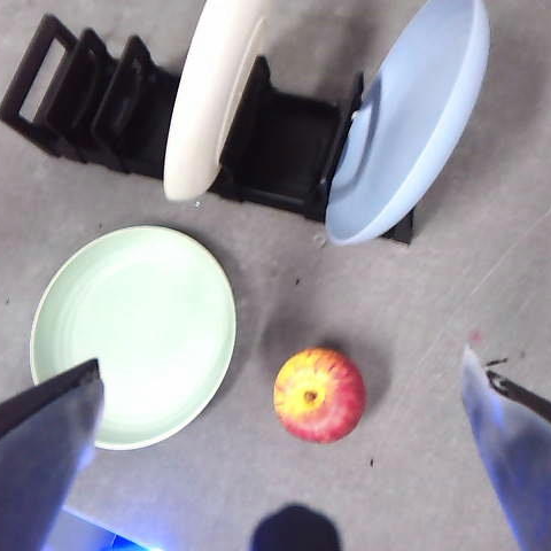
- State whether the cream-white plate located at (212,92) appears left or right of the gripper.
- left
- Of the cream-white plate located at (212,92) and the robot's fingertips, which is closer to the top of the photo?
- the cream-white plate located at (212,92)
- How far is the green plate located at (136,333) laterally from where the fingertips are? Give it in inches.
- 5.6 in to the left
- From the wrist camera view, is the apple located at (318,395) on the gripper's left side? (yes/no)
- no
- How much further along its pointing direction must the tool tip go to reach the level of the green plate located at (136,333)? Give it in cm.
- around 31.8 cm
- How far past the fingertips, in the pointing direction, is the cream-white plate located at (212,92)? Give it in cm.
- around 24.3 cm
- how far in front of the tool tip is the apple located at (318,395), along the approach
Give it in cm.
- around 20.6 cm
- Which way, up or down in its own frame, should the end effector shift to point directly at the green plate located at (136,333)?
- down
